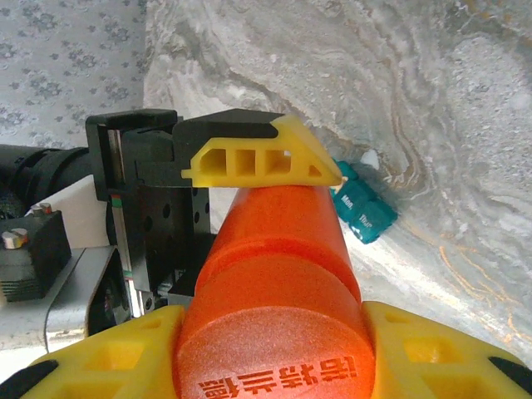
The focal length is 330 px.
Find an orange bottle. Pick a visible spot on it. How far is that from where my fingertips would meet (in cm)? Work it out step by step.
Where the fingertips would meet: at (270, 322), depth ≈ 9.3 cm
Orange bottle: at (274, 328), depth ≈ 7.0 cm
Forward = object depth − fingertip depth = 7.0 − 9.3 = -2.3 cm
Right of the fingertips ≈ 0.1 cm
Down from the fingertips ≈ -0.8 cm
Total distance = √(forward² + right² + down²) = √((-2.3)² + 0.1² + (-0.8)²) = 2.4 cm
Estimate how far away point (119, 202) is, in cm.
13.2
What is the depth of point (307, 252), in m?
0.09
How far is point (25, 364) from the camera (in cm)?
6.3
